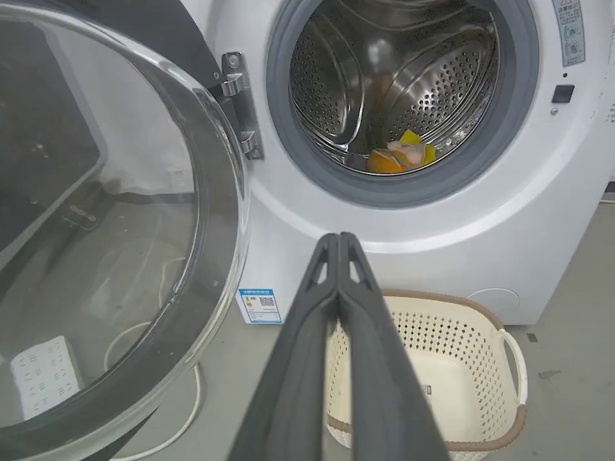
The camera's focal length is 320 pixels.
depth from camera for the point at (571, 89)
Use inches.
Somewhere near 13.5 inches.

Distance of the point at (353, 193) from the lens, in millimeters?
Depth: 489 millimeters.

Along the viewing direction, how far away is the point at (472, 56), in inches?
I'd say 23.5 inches.

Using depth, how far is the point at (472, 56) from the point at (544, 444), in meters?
0.725 meters

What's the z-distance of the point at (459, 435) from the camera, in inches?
Maybe 19.0 inches.

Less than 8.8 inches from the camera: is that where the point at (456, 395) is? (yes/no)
no

